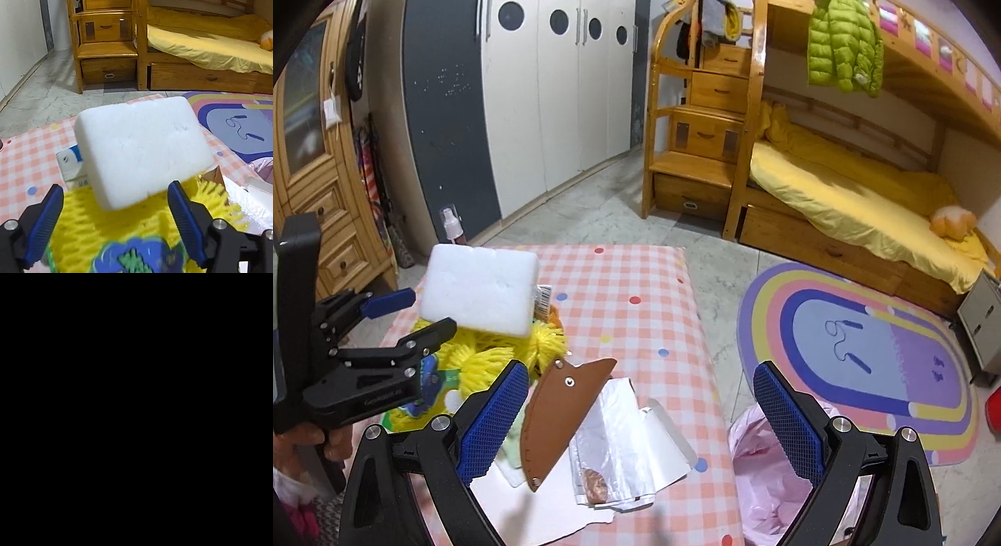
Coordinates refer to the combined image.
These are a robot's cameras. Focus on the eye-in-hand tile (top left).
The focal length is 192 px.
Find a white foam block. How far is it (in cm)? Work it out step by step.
Pixel: (140, 151)
Opposite edges: (122, 103), (162, 191)
Span in the image = √((162 - 122)² + (191 - 103)²) = 97 px
Real span ≈ 6.5 cm
Depth = focal length · real span / span in the image = 192 · 6.5 / 97 = 12.9 cm
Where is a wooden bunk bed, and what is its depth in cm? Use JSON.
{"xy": [225, 54], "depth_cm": 107.9}
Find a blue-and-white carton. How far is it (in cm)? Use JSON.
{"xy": [69, 160], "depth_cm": 16.7}
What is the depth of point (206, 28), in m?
1.70
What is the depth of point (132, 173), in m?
0.12
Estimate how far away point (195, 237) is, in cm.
6.9
